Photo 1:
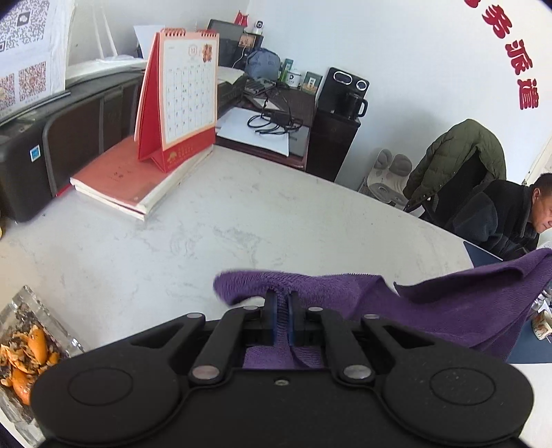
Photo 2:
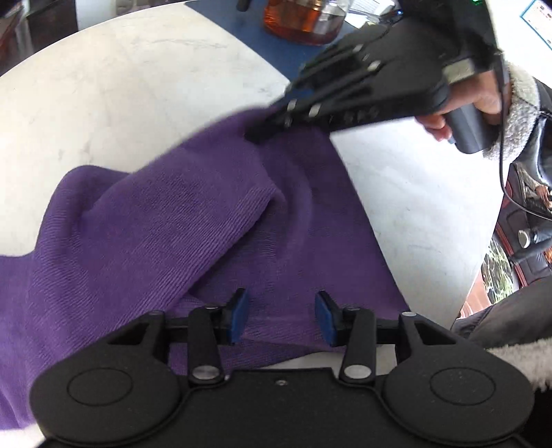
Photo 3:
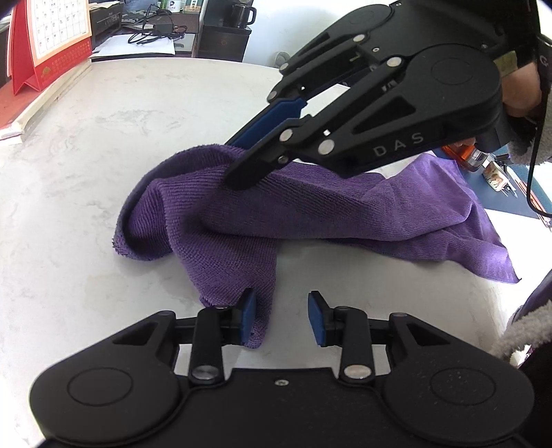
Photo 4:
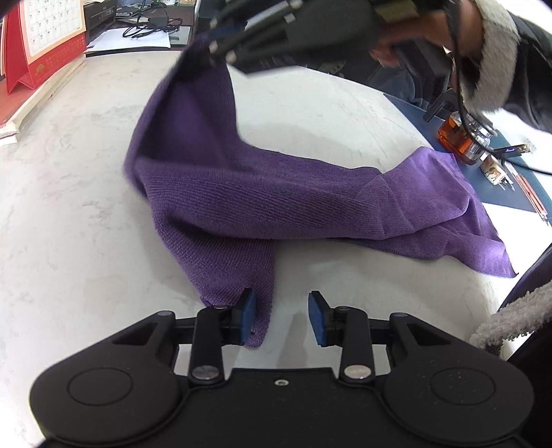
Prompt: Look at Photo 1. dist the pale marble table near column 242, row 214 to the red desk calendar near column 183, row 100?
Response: ~22.7 cm

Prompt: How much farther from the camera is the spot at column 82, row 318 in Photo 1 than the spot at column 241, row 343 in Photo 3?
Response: 12.3 cm

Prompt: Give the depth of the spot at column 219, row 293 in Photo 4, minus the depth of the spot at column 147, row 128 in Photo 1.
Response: -22.4 cm

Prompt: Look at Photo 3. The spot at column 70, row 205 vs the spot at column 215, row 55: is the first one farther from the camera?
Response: no

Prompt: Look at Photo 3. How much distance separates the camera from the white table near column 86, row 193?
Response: ~17.6 cm

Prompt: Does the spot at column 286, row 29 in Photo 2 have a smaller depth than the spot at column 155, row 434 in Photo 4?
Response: no

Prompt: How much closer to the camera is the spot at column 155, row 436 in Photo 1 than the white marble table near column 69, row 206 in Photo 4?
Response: 12.6 cm

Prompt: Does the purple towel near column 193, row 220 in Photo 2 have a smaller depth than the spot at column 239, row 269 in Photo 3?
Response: yes

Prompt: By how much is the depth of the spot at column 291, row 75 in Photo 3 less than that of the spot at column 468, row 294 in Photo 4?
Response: 12.2 cm

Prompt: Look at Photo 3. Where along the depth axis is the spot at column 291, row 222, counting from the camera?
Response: ~17.7 cm

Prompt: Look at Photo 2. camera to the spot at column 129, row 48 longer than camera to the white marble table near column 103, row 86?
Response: yes

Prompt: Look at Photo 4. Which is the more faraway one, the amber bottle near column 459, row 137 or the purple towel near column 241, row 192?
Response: the amber bottle

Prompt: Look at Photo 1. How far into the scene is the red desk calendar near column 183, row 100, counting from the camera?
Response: ~37.0 cm

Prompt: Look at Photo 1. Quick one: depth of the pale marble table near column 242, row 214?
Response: ~43.5 cm

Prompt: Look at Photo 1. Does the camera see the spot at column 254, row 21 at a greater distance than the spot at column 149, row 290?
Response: yes

